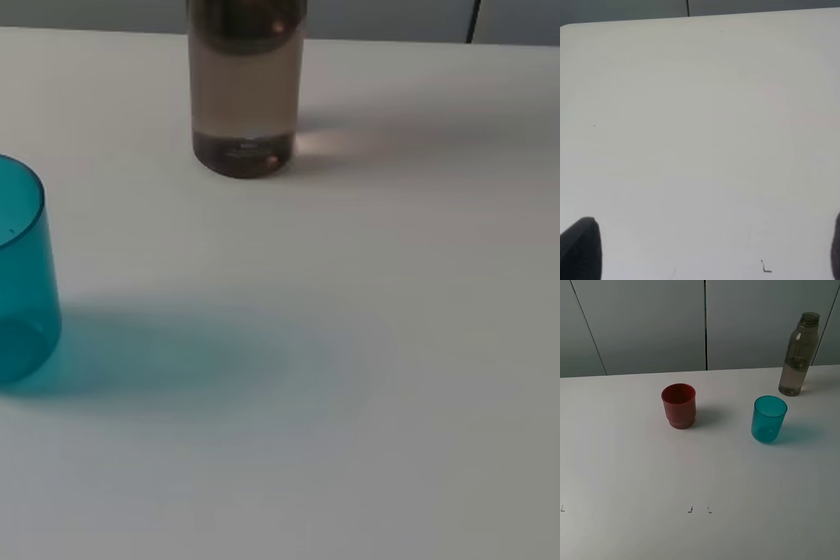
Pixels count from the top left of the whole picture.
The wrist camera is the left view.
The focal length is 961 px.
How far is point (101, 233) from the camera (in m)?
0.538
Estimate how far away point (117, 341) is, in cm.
48.6
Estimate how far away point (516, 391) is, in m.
0.469
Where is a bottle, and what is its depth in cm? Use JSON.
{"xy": [244, 50], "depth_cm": 51.1}
